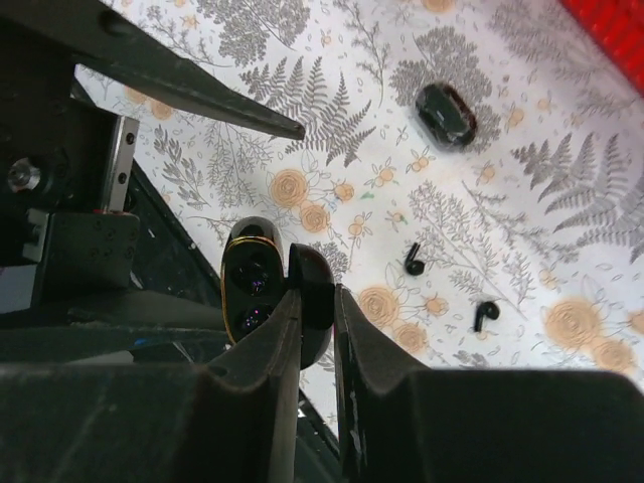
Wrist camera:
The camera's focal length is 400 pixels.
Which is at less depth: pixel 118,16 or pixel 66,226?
Pixel 118,16.
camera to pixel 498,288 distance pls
Approximately 36 centimetres.
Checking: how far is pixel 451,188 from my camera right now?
Approximately 37 centimetres.
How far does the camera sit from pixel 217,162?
Approximately 42 centimetres.
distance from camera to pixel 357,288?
Approximately 38 centimetres.
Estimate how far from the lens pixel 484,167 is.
Approximately 37 centimetres.
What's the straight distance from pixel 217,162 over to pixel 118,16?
Approximately 29 centimetres.
